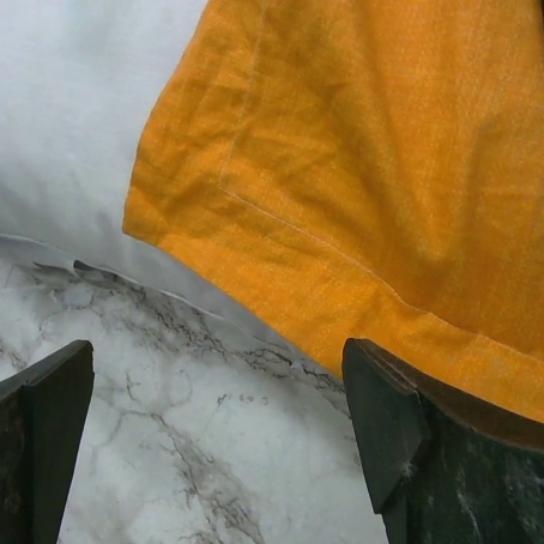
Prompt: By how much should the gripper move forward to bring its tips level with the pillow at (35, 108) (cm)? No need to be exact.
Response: approx. 17 cm

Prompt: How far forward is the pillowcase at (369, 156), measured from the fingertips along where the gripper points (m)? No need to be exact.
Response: approx. 0.07 m

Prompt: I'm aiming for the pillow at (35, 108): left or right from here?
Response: left

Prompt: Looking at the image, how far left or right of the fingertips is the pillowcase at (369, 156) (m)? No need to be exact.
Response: right 0.06 m

